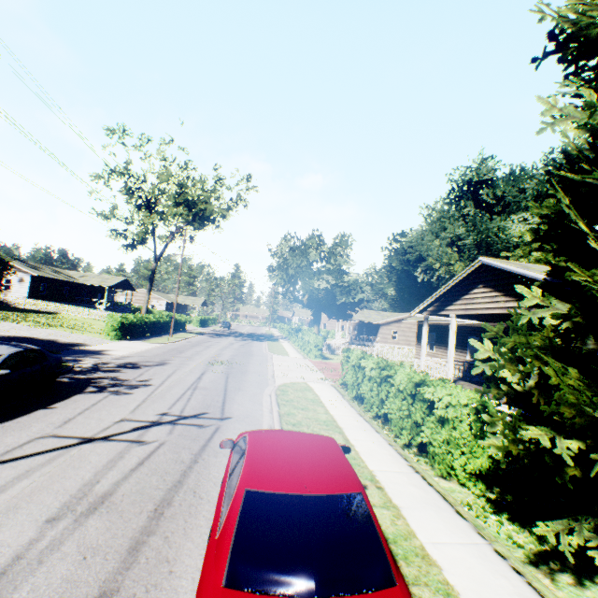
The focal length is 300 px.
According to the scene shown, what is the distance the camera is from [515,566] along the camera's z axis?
4371mm

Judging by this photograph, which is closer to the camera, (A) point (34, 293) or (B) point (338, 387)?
(B) point (338, 387)

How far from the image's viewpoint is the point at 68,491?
16.8ft

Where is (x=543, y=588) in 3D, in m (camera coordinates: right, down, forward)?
(3.29, 3.90, 4.03)

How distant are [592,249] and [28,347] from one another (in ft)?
45.9

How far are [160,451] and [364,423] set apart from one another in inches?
252

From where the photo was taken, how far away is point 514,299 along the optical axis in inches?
438

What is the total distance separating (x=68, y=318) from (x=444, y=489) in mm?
40094

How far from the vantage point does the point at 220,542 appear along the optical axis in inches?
108

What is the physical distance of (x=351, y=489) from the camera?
3268 millimetres

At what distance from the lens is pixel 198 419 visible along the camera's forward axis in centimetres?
917

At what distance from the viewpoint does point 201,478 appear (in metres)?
5.95

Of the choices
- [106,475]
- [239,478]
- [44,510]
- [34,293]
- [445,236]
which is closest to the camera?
[239,478]

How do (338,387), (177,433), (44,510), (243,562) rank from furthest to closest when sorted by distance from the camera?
(338,387) → (177,433) → (44,510) → (243,562)

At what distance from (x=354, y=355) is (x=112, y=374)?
36.6 ft

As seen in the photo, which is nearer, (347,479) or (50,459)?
(347,479)

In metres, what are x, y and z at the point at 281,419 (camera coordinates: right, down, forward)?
(-0.56, 3.90, 9.70)

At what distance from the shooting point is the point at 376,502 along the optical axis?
5.61 metres

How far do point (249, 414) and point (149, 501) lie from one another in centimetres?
516

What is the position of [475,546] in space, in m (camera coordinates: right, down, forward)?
(2.78, 3.90, 4.72)

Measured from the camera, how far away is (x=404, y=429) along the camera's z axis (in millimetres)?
8805

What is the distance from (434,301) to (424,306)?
1.80ft

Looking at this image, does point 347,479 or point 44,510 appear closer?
point 347,479
